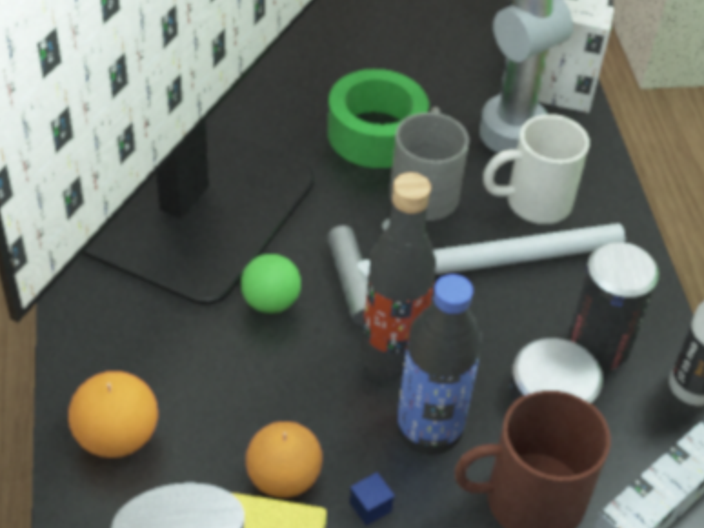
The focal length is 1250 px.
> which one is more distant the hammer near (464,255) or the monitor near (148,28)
hammer
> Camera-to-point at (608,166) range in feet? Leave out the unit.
4.6
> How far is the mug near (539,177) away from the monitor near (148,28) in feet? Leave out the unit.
1.4
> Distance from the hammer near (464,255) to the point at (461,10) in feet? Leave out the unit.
1.4
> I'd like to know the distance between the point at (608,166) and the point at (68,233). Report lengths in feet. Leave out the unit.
2.1
